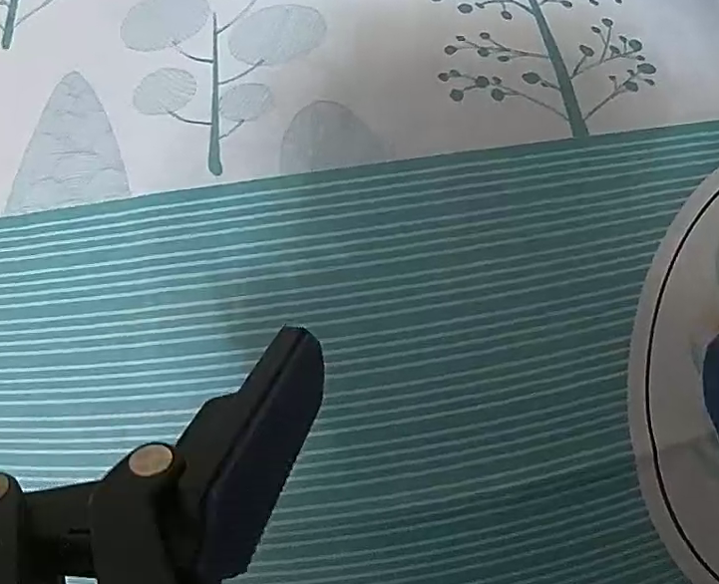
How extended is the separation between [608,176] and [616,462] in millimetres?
98

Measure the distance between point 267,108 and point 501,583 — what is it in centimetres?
17.5

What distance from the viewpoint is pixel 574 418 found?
0.600 ft

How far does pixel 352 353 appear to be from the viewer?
7.51 inches

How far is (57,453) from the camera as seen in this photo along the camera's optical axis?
0.617ft

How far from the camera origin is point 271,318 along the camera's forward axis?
0.636 ft

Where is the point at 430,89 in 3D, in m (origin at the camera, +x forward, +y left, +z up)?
(0.206, -0.024, 0.071)

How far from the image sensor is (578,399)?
184mm

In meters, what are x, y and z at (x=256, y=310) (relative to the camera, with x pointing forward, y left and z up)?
(0.194, 0.033, -0.006)

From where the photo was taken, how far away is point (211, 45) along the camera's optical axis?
213mm

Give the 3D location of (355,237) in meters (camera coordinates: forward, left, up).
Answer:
(0.197, 0.001, 0.017)

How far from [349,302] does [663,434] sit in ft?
0.361

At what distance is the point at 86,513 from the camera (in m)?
0.082

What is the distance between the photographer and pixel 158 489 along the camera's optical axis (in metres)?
0.082

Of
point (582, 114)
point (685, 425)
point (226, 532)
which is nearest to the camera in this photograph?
point (226, 532)

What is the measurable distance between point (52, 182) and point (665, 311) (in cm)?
22.2

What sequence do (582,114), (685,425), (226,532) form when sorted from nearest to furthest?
(226,532), (685,425), (582,114)

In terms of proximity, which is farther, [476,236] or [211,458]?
[476,236]

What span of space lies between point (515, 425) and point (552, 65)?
12.9cm

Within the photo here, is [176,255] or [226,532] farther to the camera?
[176,255]

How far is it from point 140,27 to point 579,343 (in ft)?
0.656

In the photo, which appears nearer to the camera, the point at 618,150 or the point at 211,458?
the point at 211,458

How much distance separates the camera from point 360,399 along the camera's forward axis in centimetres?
18.8
